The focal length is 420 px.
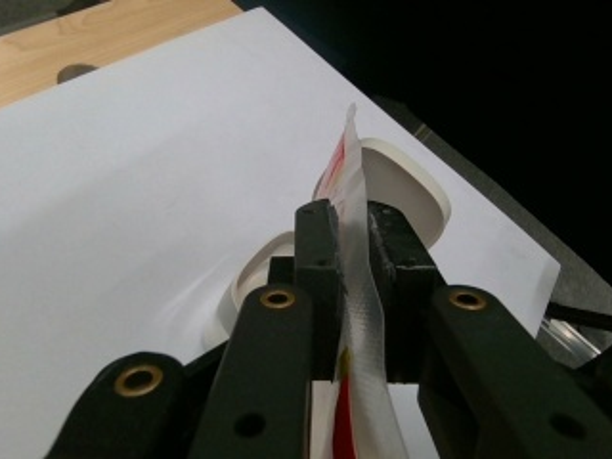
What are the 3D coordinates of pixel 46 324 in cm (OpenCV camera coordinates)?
(-17.4, 6.4, 27.5)

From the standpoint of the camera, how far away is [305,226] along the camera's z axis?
98mm

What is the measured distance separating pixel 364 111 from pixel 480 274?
23.4 centimetres

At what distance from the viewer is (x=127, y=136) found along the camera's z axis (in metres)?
0.370

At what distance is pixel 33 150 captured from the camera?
0.332 meters

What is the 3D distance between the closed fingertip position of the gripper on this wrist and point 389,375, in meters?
0.037

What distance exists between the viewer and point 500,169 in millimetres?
1033

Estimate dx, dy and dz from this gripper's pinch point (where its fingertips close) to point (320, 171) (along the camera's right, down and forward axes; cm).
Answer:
(0.5, -6.8, 32.1)

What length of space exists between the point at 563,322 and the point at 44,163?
163.5 cm

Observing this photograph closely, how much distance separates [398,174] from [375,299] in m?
0.148

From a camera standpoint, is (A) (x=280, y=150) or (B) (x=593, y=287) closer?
(A) (x=280, y=150)

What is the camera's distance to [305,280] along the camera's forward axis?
3.20 inches

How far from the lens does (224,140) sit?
408mm

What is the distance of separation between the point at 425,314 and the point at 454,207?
1.407 ft

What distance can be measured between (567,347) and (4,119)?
1658 millimetres

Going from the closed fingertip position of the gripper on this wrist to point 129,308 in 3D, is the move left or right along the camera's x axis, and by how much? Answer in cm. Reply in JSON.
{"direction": "left", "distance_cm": 13.8}

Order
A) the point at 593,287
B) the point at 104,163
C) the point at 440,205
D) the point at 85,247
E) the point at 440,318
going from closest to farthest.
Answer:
the point at 440,318, the point at 440,205, the point at 85,247, the point at 104,163, the point at 593,287

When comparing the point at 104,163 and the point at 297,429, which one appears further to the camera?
the point at 104,163

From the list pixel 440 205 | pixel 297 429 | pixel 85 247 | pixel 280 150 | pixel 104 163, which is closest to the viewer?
pixel 297 429

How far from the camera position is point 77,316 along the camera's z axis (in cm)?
28.4

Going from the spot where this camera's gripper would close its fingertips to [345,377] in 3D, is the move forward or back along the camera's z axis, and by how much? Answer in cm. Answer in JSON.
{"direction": "back", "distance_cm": 3.2}

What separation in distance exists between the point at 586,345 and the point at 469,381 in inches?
68.44

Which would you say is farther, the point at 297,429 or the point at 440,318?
the point at 440,318

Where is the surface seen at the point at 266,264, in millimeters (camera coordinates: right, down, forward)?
(-25, 22, 262)

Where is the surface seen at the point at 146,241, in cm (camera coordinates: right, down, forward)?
(-12.7, 1.0, 32.9)

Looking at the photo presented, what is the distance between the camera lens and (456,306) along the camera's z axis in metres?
0.072

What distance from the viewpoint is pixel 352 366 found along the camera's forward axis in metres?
0.080
